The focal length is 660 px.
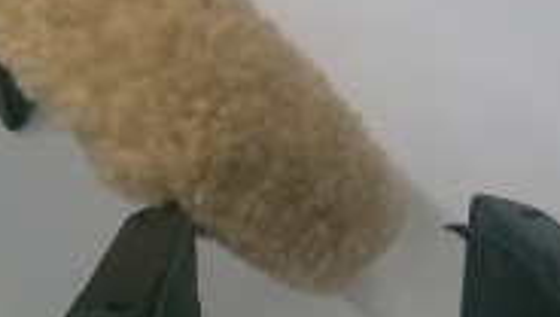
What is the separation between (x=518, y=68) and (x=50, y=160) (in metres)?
0.154

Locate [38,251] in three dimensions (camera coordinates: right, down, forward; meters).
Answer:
(-0.075, 0.029, 0.202)

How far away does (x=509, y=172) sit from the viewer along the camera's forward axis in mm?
196

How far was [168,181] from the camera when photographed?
0.365 feet

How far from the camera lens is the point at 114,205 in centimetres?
20.6

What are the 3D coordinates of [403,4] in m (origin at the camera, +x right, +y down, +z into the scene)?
(0.042, -0.052, 0.231)

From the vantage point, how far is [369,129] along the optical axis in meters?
0.208

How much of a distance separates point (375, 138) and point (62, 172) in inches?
3.99

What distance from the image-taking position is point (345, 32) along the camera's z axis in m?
0.228

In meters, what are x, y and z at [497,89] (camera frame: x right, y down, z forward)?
(0.068, -0.021, 0.210)

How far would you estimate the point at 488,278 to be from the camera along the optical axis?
0.094 metres

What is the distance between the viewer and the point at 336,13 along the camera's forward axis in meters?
0.232

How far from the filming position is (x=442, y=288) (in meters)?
0.181

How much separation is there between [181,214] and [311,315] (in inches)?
3.39

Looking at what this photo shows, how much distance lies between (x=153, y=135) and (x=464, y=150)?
119 mm

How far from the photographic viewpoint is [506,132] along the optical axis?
0.664ft
